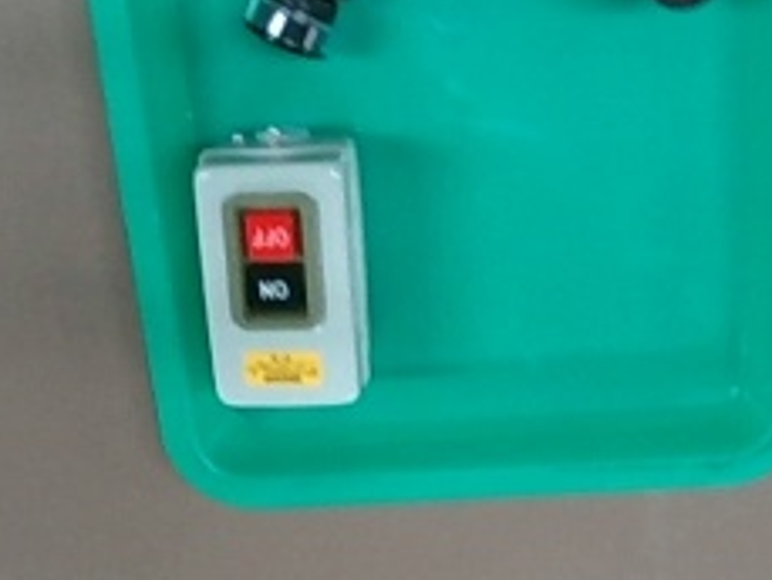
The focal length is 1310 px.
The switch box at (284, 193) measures 5.9 cm across.
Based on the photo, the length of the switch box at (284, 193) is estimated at 10.2 cm.
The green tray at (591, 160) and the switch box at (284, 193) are 12.4 cm apart.
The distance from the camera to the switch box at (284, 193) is 47.4 cm.
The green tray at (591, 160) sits 51.2 cm from the camera.
